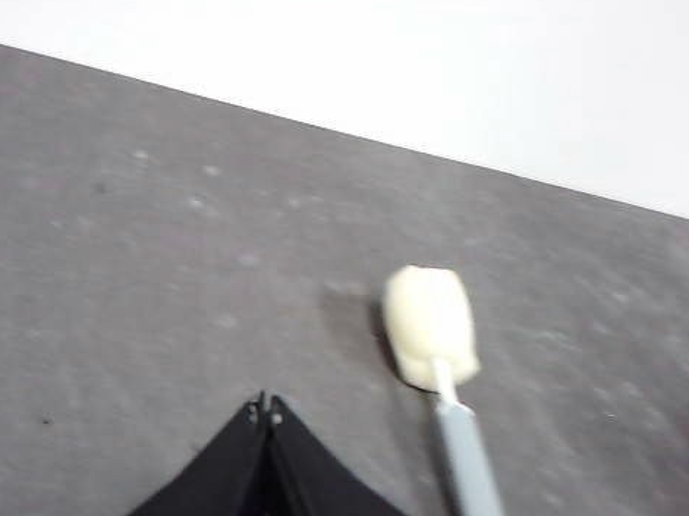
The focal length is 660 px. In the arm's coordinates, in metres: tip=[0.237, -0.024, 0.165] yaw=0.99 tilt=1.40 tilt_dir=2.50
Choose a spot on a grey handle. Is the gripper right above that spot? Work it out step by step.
Grey handle: pixel (466, 458)
Spot straight below the gripper: below the image
Offset right in the image ~ 0.156 m
Offset up in the image ~ 0.159 m
Image right, in the arm's axes = (cos(yaw), sin(yaw)) = (cos(0.99), sin(0.99)) = (0.549, 0.836)
Image up, in the arm's axes = (-sin(yaw), cos(yaw)) = (-0.836, 0.549)
Move = offset right * image right + offset up * image up = 0.156 * (0.549, 0.836) + 0.159 * (-0.836, 0.549) = (-0.047, 0.218) m
Goal = tip + move = (0.237, -0.024) + (-0.047, 0.218) = (0.190, 0.194) m
Distance to move = sqrt((-0.047)**2 + 0.218**2) = 0.223 m
Lined up (within 0.02 m)? 0.223 >= 0.02, so no
